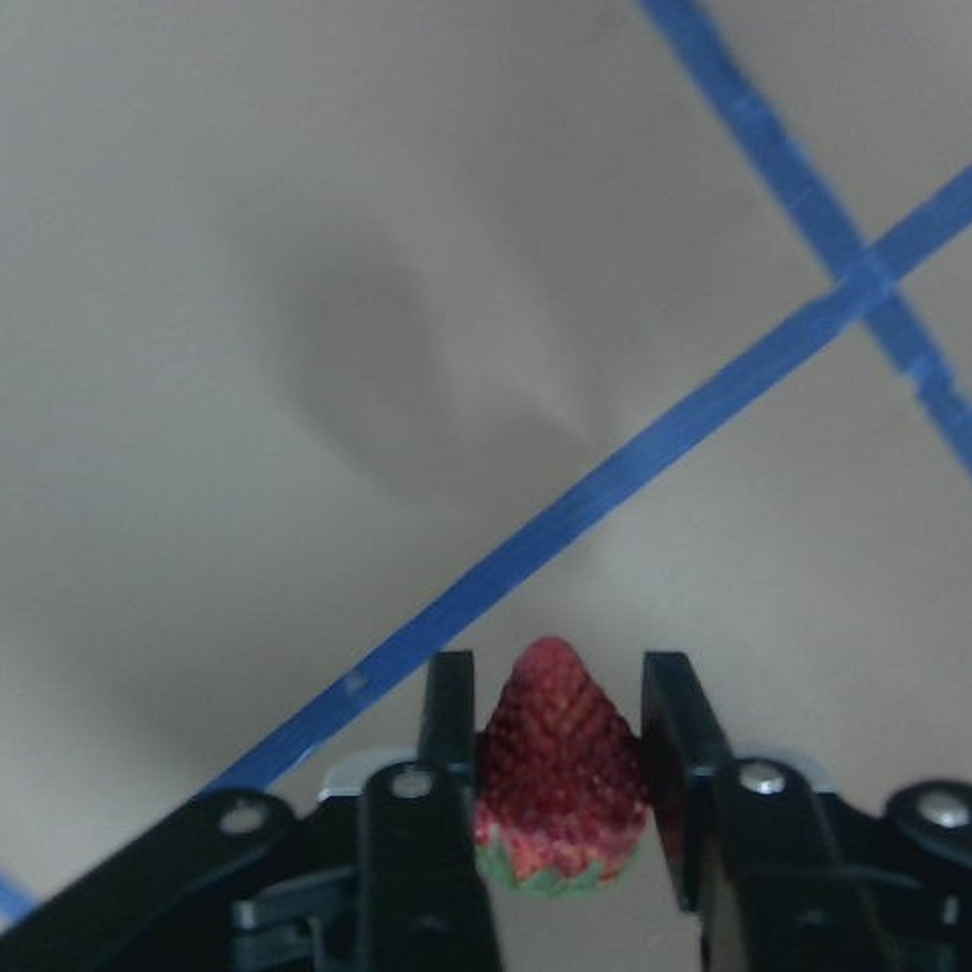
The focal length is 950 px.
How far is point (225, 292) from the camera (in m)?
0.18
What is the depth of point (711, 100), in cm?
18.1
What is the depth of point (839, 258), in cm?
19.1
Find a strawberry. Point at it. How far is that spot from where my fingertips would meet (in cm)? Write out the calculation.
Where the fingertips would meet: at (561, 713), depth ≈ 15.9 cm
Strawberry: at (561, 808), depth ≈ 14.2 cm
Ahead = object depth − fingertip depth = 14.2 − 15.9 = -1.7 cm
Right of the fingertips ≈ -0.1 cm
Down from the fingertips ≈ 1.0 cm
Total distance = √(ahead² + right² + down²) = √((-1.7)² + (-0.1)² + 1.0²) = 2.0 cm
